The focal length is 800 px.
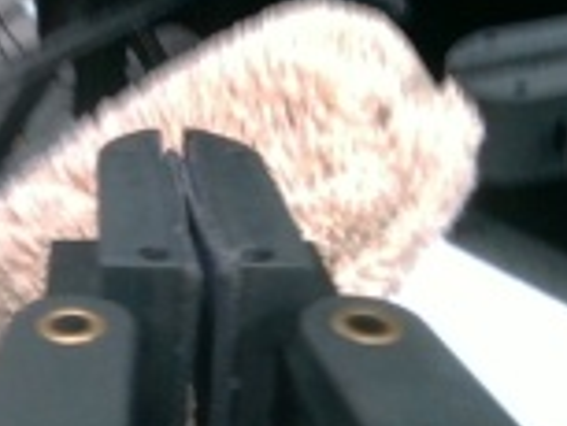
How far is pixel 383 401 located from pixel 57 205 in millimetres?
77

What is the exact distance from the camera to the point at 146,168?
0.321ft

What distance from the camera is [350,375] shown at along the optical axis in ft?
0.22

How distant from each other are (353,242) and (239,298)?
0.08 meters

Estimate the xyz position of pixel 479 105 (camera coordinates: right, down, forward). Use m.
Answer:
(0.038, -0.022, 0.177)

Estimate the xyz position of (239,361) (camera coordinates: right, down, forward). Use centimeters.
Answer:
(-0.5, 1.5, 8.2)

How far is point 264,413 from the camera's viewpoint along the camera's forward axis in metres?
0.08

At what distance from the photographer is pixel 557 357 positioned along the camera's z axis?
525mm

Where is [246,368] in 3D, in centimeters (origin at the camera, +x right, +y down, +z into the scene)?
(-0.4, 1.5, 8.2)

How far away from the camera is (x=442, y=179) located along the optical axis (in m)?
0.17

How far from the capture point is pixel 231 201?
9.1cm

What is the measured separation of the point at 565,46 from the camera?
18.5 cm

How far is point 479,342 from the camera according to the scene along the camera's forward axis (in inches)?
20.48

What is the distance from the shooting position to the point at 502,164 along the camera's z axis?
18.4cm
